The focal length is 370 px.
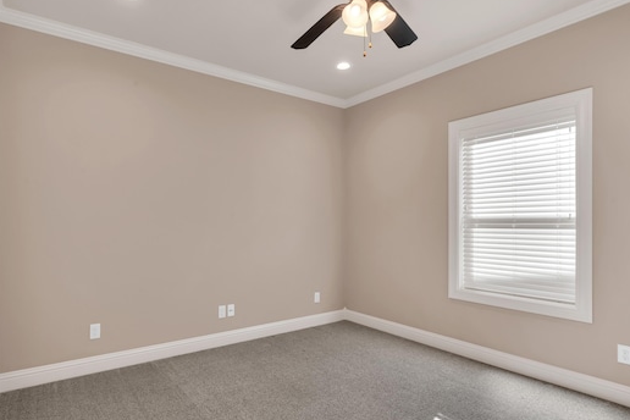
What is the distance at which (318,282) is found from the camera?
15.5 feet

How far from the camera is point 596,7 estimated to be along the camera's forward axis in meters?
2.95

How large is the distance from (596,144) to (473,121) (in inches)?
39.6

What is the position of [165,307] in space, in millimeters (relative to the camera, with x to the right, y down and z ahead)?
(-1431, 927, 3434)

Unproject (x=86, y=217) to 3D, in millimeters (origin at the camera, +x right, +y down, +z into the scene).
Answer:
(-1936, 67, 3011)

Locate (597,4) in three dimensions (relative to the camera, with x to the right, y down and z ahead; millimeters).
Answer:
(2024, -1479, 2926)

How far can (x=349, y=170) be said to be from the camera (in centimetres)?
495

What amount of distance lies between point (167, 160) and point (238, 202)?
86 centimetres

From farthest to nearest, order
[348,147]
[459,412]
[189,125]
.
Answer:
1. [348,147]
2. [189,125]
3. [459,412]

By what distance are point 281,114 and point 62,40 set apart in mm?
2238

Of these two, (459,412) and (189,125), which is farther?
(189,125)

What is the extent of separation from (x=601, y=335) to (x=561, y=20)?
241 centimetres

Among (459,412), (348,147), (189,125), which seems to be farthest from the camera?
(348,147)

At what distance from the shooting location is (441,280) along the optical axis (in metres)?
3.91

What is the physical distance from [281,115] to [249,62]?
791 mm

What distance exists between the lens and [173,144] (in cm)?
353

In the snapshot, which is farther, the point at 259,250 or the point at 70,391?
the point at 259,250

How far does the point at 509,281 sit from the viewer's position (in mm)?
3411

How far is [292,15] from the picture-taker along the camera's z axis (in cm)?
294

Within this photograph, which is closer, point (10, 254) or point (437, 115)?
point (10, 254)

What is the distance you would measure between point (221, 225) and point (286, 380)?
167 cm

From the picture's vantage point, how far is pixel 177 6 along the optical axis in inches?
109

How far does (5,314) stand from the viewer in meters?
2.63
